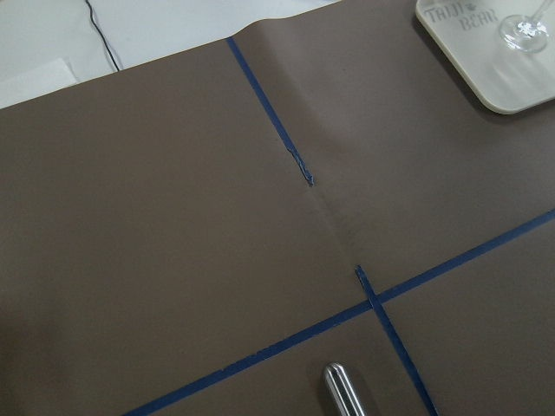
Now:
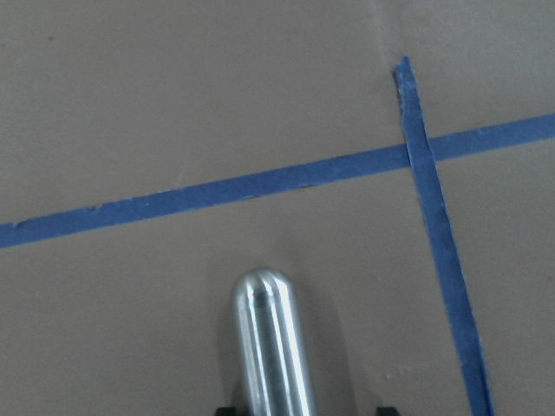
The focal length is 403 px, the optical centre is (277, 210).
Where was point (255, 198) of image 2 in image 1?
[317, 335]
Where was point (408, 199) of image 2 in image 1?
[376, 321]
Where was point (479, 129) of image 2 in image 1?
[394, 287]
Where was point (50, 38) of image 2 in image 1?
[216, 286]
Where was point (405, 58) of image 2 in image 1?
[358, 265]
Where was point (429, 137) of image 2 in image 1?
[376, 294]
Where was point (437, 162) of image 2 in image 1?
[382, 304]
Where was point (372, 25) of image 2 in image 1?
[342, 255]
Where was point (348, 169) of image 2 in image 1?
[349, 314]
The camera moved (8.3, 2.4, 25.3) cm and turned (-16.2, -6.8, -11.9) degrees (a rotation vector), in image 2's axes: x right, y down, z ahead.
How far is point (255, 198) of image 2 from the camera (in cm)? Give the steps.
Match in image 1: (317, 335)
Lens distortion: small
Without the rotation = (317, 335) rotated by (16.2, 6.8, 11.9) degrees = (349, 229)
Shift in x = 349 - 255 = 94 px
Pixels from centre = 349 - 277 = 72 px
Depth = (focal length * move right - pixels from centre * move ahead) / shift = (403 * 8.3 - 72 * 25.3) / 94 = (3344.9 - 1821.6) / 94 = 1523.3 / 94 = 16.2 cm
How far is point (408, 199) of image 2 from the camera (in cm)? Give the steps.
Match in image 1: (376, 321)
Lens distortion: small
Without the rotation = (376, 321) rotated by (16.2, 6.8, 11.9) degrees = (409, 229)
Shift in y = 229 - 199 = 30 px
Pixels from centre = 229 - 210 = 19 px
Depth = (focal length * move down - pixels from centre * move ahead) / shift = (403 * 2.4 - 19 * 25.3) / 30 = (967.2 - 480.7) / 30 = 486.5 / 30 = 16.2 cm
